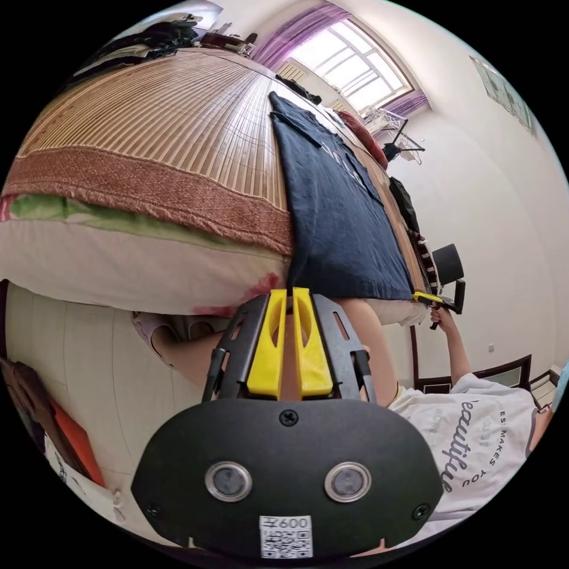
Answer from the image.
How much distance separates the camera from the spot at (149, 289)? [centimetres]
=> 19.6 cm
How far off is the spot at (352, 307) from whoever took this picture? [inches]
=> 14.2 in
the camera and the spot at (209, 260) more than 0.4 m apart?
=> no
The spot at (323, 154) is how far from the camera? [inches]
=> 20.0 in
